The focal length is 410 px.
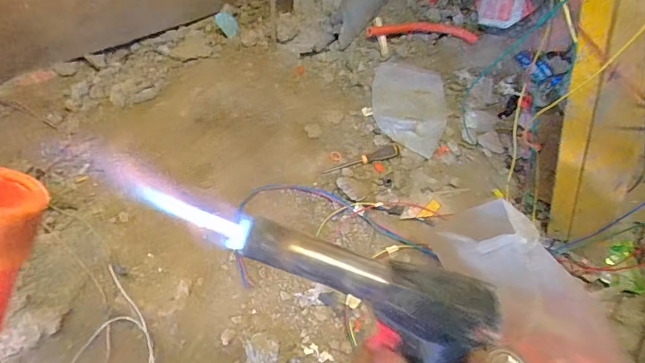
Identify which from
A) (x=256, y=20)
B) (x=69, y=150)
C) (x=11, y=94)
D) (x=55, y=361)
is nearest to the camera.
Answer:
(x=55, y=361)

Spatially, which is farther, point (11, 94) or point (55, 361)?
point (11, 94)

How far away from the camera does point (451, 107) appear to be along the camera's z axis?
120.1 centimetres

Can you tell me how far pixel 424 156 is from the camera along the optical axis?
1077 mm

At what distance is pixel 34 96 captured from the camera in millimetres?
1159

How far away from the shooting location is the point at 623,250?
3.016 ft

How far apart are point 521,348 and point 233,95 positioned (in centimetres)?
84.1

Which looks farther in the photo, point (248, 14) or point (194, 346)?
point (248, 14)

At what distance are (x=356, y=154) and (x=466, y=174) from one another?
0.941ft

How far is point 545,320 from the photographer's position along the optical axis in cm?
68.8

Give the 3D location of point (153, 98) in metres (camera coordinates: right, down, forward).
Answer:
(-0.455, -0.223, 1.113)

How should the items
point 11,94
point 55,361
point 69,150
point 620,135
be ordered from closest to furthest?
1. point 55,361
2. point 620,135
3. point 69,150
4. point 11,94

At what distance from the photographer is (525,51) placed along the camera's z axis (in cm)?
124.6

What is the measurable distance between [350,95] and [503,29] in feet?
1.911

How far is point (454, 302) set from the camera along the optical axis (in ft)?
0.686

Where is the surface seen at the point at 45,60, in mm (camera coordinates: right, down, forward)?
(-769, -336, 1148)

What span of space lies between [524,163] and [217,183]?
2.492ft

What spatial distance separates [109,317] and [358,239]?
514 mm

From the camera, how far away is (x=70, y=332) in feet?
2.378

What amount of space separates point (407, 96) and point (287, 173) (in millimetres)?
443

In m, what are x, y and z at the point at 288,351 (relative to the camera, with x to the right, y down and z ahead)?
(-0.064, 0.322, 0.781)

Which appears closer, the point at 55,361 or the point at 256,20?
the point at 55,361

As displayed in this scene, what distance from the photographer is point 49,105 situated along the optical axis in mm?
1105
